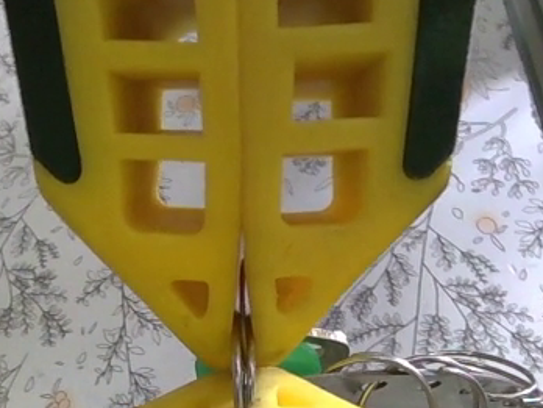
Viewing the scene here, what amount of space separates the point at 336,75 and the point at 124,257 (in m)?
0.035

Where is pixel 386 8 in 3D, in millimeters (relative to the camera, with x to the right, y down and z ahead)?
(12, -21, 65)

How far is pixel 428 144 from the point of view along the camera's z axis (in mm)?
72

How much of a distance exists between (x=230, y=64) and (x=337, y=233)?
0.081ft

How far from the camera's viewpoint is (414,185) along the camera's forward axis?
0.243ft

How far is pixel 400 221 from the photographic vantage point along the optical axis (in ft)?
0.249

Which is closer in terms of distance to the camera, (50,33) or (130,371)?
(50,33)

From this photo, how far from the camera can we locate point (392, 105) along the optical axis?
0.070 metres

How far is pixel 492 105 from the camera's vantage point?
0.331m

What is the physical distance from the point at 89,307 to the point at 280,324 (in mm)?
211

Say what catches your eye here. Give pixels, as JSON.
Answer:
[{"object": "keyring", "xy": [239, 344]}]

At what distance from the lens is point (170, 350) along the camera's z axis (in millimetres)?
258

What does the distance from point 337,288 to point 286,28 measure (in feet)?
0.110

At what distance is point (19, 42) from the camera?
0.215ft

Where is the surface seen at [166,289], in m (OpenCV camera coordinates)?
(-0.014, 0.011, 0.079)

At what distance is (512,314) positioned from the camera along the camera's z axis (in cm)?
25.9
